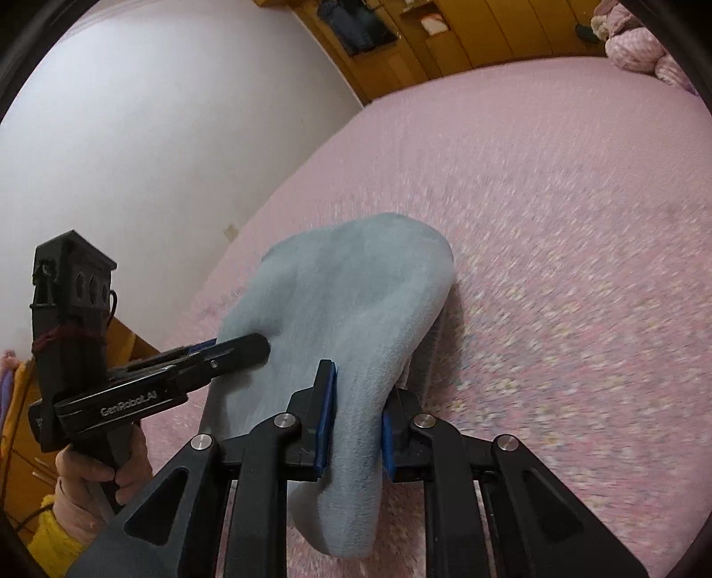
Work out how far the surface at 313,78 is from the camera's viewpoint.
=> 1981 millimetres
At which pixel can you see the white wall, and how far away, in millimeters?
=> 155,133, 1036 millimetres
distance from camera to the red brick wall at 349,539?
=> I can't see the red brick wall here.
